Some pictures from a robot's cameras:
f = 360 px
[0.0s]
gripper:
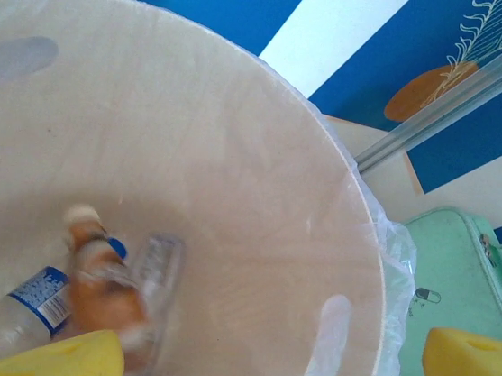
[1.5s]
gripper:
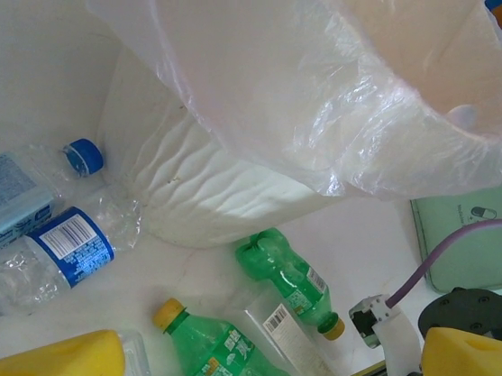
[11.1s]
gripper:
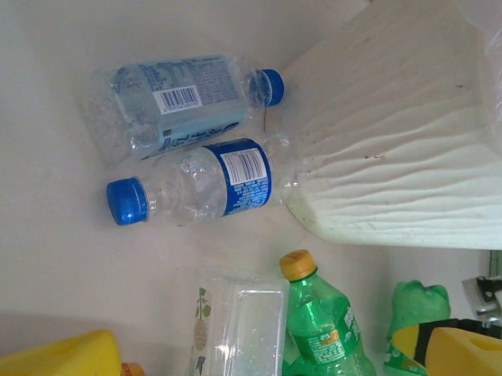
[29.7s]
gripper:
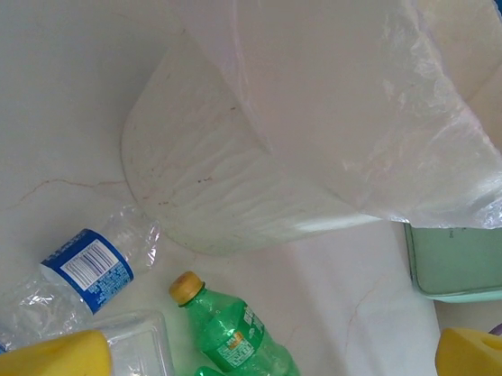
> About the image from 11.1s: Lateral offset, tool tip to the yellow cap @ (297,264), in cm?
right by 2.4 cm
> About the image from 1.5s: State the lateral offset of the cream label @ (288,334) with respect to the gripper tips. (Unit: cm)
right by 2.0 cm
